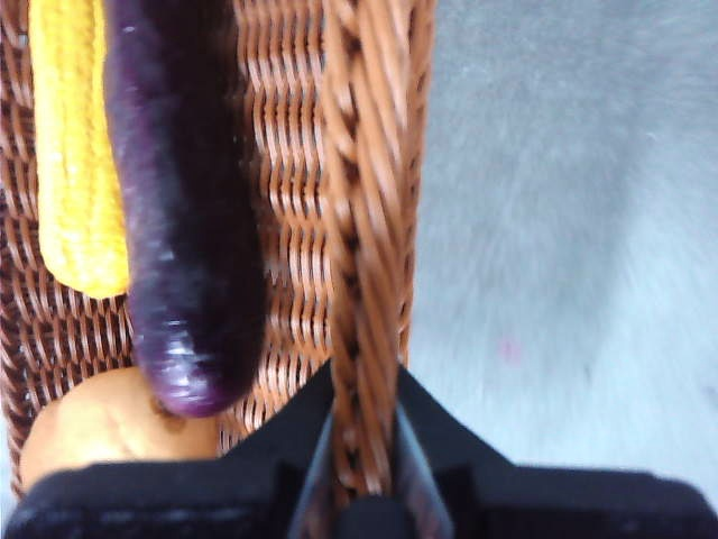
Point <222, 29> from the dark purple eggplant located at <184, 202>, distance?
6.6 centimetres.
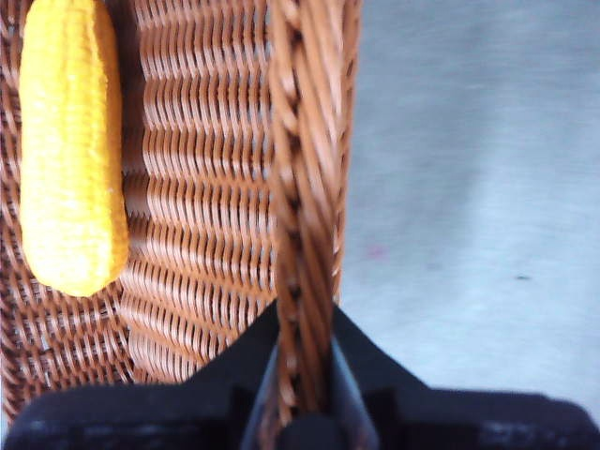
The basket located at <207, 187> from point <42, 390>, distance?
14.7 centimetres.
